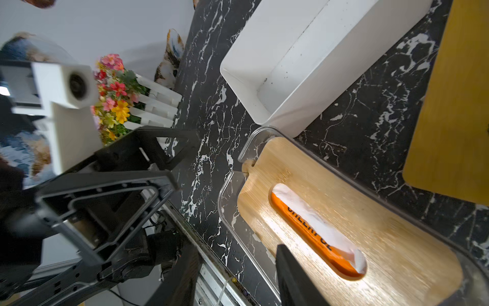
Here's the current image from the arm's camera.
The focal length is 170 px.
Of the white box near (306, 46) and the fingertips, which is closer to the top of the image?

the white box near (306, 46)

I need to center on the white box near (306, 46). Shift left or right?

right

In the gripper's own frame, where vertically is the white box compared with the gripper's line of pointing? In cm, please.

11.1 cm up

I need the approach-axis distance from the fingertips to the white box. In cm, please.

25.9 cm

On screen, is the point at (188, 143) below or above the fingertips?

above

